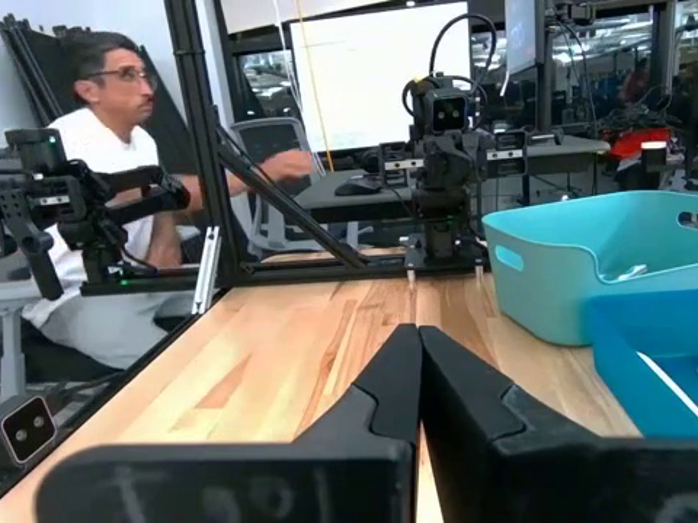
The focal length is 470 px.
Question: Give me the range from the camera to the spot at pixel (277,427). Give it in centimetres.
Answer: 42.1

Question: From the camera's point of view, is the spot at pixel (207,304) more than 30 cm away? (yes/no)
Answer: Yes.

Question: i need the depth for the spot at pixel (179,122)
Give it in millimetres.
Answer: 3225

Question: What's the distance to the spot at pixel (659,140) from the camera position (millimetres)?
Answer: 2160

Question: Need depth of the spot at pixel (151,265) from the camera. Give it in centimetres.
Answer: 89.3

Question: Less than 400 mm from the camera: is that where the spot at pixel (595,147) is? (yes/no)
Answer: No.

